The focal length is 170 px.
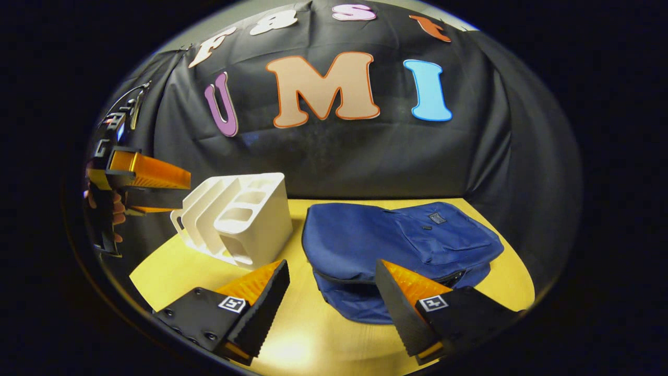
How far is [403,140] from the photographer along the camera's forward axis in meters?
0.542

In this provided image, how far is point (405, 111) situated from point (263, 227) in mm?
595

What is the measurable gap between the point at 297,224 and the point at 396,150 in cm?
46.1

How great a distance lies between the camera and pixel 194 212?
36.3 centimetres

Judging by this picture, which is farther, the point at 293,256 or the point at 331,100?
the point at 331,100

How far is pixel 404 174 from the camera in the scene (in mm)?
610

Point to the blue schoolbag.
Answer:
[396, 246]

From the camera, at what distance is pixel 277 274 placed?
108 mm

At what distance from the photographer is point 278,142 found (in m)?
0.573

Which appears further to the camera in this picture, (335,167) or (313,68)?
(335,167)

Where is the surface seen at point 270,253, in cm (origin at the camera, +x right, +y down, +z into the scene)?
(-15.8, 17.2, 36.7)

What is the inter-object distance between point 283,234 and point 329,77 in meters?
0.577

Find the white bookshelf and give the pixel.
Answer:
(245, 222)

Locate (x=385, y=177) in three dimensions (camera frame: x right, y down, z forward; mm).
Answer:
(202, -67, 623)

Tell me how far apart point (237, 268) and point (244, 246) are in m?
0.179

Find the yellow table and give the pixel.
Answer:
(313, 335)

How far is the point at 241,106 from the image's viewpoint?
486mm

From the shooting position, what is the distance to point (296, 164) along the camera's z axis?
0.621m

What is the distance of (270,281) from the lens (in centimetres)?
9.5

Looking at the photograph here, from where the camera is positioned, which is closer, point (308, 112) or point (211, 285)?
point (211, 285)
